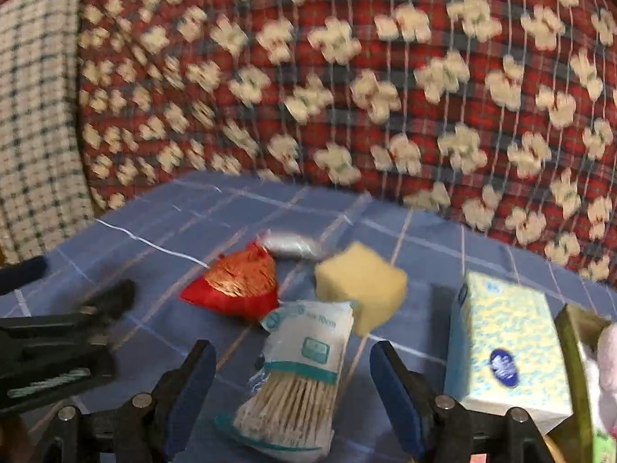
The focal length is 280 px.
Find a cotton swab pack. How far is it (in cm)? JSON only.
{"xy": [287, 419], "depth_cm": 13.8}
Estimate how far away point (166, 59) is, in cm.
39.5
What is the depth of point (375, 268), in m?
0.226
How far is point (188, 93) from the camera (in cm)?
43.8
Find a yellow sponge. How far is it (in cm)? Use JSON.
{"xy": [357, 275], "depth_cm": 22.1}
